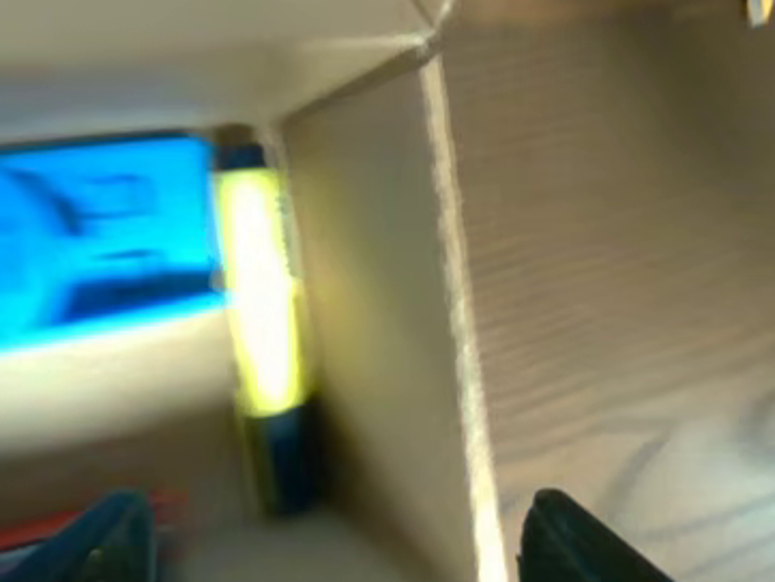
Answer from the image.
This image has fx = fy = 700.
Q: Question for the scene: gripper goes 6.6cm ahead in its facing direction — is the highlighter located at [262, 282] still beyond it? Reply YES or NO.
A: YES
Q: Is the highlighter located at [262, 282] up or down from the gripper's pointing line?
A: down
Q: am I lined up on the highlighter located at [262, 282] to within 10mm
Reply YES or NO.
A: NO
